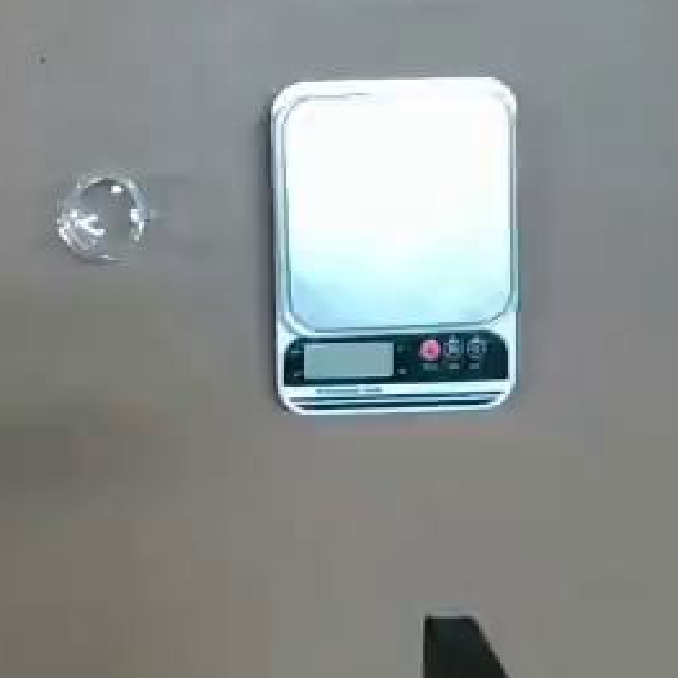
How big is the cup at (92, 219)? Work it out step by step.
Physical size ≈ 5.8 cm
Opposite edges: (55, 219), (148, 219)
Size in pixels = 148 - 55 = 93 px
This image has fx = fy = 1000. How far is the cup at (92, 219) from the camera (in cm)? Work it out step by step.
Distance = focal length · physical size / size in pixels = 1000 · 5.8 / 93 = 62.4 cm
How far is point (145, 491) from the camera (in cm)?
64.2
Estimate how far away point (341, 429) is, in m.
0.639
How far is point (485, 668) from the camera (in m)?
0.123
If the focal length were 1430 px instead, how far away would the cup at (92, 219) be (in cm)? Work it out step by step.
Distance = focal length · physical size / size in pixels = 1430 · 5.8 / 93 = 89.2 cm
